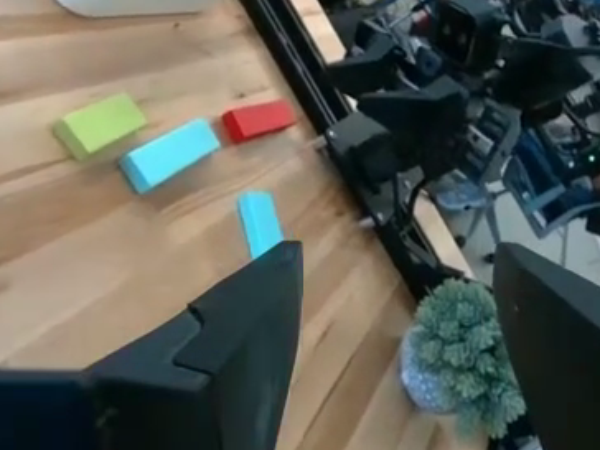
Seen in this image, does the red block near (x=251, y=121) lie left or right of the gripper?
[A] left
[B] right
[A] left

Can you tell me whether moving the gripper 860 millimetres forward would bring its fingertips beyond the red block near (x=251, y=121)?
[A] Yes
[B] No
[A] Yes

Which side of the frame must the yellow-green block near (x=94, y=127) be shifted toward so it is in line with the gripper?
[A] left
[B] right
[B] right

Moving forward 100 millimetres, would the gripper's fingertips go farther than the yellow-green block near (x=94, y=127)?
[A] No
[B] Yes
[A] No

